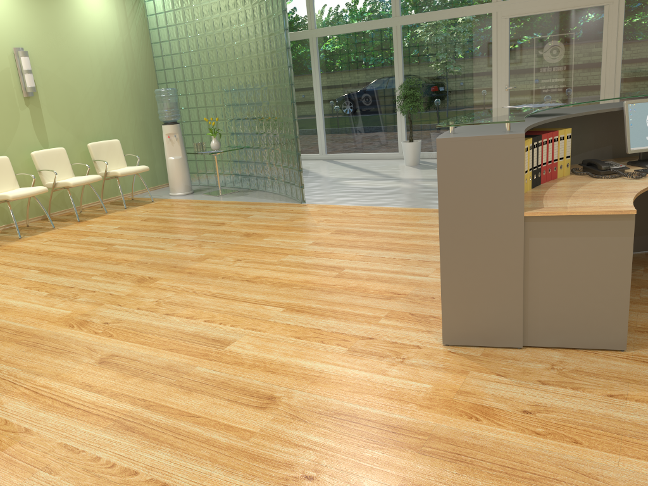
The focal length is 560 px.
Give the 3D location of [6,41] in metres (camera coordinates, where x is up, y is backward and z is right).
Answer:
(2.42, -6.75, -3.82)

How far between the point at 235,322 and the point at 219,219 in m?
3.04

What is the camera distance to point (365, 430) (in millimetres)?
2284

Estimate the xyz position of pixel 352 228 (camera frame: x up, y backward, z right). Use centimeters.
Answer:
(15, -548, 27)

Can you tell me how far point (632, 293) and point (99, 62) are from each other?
23.9 feet

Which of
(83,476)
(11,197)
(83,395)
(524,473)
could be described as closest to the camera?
(524,473)

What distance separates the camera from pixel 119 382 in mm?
2854

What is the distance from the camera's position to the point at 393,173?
842cm

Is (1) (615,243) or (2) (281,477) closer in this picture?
(2) (281,477)

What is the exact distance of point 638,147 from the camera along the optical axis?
3.46 metres

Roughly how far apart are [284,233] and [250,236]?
0.33 meters

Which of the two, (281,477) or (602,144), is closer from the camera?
(281,477)

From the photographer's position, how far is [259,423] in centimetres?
240

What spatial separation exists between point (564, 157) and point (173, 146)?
594 cm

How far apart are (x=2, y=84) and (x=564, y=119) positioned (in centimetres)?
635

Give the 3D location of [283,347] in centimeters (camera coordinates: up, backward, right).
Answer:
(-57, -308, -22)

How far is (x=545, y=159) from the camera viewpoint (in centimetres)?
321

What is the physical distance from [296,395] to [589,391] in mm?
1283

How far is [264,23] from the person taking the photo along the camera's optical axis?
687 centimetres

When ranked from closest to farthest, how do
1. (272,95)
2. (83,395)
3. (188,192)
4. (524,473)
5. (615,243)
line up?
(524,473) < (615,243) < (83,395) < (272,95) < (188,192)

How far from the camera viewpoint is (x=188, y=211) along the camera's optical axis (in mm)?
7006

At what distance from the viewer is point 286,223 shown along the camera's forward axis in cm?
592

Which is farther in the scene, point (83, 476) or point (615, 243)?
point (615, 243)
